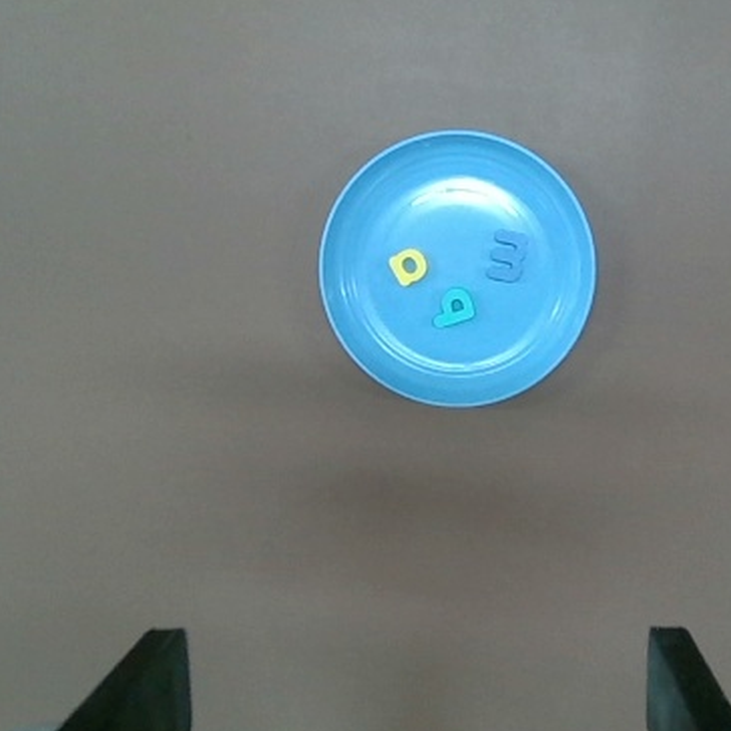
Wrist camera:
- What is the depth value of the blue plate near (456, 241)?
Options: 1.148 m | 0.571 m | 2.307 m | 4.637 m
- 0.571 m
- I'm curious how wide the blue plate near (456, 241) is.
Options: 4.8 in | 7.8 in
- 7.8 in
